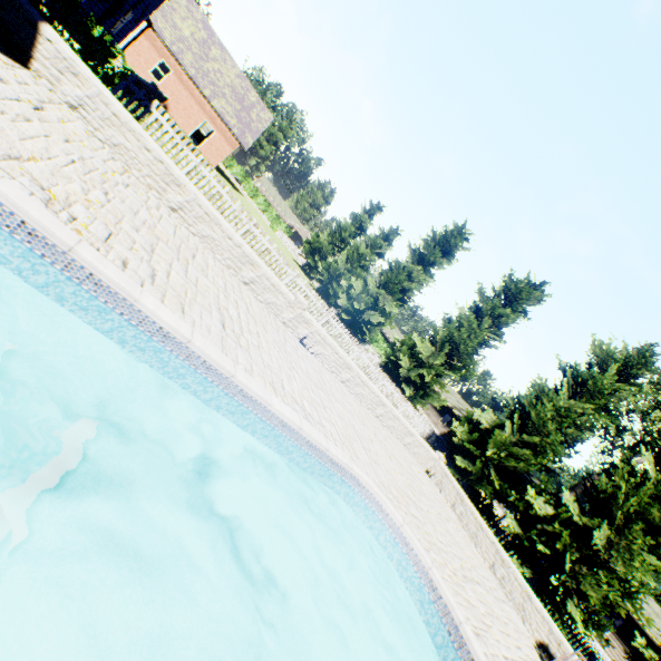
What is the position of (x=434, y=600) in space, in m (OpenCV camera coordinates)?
(2.02, 5.26, 6.93)

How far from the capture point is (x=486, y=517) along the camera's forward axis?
17.4 metres

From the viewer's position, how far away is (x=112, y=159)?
7.40 meters

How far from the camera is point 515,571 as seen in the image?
12.4 meters

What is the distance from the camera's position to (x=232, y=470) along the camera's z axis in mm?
6311

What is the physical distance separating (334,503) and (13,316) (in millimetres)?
6300

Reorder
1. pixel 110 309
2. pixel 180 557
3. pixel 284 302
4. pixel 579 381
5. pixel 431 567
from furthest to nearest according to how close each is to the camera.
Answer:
pixel 579 381
pixel 284 302
pixel 431 567
pixel 180 557
pixel 110 309

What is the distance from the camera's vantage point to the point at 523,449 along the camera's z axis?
17448 millimetres

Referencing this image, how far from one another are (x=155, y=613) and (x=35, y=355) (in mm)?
3679

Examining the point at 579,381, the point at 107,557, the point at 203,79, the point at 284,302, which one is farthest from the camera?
the point at 203,79

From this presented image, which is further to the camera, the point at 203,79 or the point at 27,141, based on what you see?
the point at 203,79

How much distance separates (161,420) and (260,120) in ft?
123

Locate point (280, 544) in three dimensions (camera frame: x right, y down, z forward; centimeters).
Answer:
(-107, 458, 765)

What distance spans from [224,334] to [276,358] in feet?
6.46

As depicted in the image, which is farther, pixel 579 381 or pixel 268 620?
pixel 579 381

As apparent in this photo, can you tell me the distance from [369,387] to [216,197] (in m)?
8.39

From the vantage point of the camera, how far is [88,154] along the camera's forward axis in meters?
6.43

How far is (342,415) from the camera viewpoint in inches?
379

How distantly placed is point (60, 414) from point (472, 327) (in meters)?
19.6

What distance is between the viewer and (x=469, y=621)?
275 inches

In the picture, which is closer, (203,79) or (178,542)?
(178,542)

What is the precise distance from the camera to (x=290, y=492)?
23.1 ft

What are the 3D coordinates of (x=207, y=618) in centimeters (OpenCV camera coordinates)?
(-181, 425, 531)
